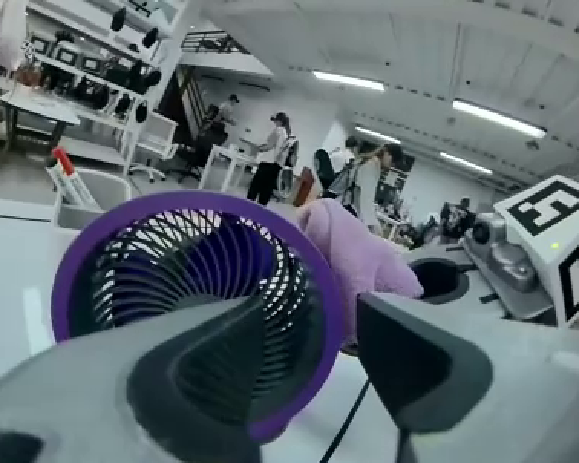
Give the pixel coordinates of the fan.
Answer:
[189,285]

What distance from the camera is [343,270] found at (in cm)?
15.3

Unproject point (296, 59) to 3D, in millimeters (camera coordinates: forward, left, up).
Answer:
(3699, -78, 3330)

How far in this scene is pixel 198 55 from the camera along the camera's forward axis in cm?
469.5

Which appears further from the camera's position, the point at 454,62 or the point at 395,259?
the point at 454,62

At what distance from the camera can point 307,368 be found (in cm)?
14.1

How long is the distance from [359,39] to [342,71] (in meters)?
1.206

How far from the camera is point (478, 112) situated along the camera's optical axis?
2156 millimetres

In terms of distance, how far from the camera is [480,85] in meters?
2.033

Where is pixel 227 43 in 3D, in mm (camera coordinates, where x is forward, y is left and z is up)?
(4400, 1641, 4465)

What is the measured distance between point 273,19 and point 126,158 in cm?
297.8

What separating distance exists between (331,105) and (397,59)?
226.8 centimetres

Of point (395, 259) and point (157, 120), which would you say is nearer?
point (395, 259)

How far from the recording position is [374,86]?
2.825 m

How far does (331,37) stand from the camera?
2584 mm

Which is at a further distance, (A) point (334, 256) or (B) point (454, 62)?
(B) point (454, 62)

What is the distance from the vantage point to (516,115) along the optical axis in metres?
2.140

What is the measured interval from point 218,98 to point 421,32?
5.073 meters
